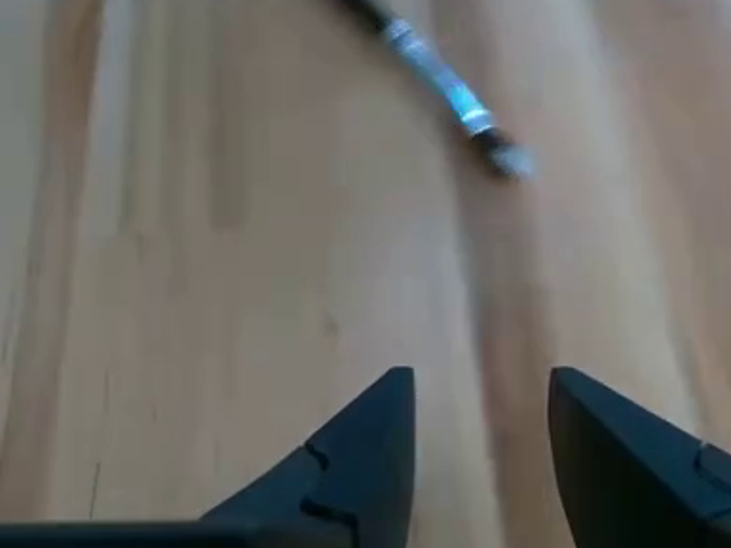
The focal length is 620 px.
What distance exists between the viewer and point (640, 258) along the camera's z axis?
0.136 meters

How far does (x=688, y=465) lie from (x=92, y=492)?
0.359ft

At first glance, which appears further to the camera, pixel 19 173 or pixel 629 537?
pixel 19 173

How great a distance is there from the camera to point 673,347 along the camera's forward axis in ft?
0.417

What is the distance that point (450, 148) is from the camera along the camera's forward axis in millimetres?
152

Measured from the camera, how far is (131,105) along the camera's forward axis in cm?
16.4

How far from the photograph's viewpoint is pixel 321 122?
158 millimetres

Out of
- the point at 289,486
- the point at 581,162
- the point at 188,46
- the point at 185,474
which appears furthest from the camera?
the point at 188,46

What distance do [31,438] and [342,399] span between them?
0.206 ft

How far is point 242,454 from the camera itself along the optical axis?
0.412ft

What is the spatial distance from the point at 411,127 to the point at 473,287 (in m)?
0.046

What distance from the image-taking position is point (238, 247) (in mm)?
145

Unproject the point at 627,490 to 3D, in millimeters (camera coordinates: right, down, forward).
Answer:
(32, 26, 70)

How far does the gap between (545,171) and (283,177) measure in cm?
6.4

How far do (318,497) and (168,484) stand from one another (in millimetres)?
74

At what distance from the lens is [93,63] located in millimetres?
171

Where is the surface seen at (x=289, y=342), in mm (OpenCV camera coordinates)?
(-16, 15, 135)

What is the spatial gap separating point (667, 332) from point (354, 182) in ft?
0.262

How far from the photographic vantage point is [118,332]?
139 mm

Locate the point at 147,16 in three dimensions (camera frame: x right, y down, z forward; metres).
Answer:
(-0.059, -0.071, 0.177)

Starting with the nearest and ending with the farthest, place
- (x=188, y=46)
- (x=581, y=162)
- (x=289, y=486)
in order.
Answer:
(x=289, y=486), (x=581, y=162), (x=188, y=46)

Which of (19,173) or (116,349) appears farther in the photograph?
(19,173)

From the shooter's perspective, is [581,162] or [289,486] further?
[581,162]
